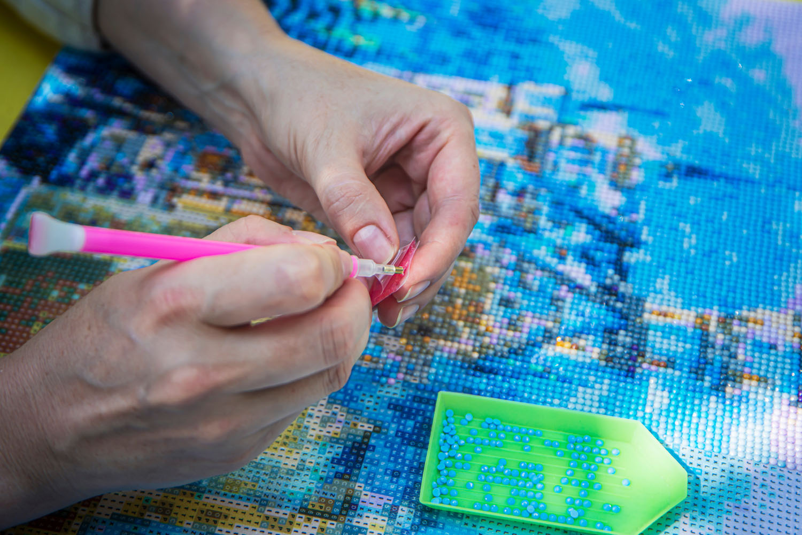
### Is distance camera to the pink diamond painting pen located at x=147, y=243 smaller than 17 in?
yes

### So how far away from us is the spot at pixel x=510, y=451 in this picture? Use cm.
35.0 cm

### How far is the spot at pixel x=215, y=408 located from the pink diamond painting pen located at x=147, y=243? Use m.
0.061 m

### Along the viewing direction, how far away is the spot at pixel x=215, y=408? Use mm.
269 mm

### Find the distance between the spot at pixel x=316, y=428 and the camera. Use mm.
357 mm

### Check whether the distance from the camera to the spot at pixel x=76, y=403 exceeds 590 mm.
no

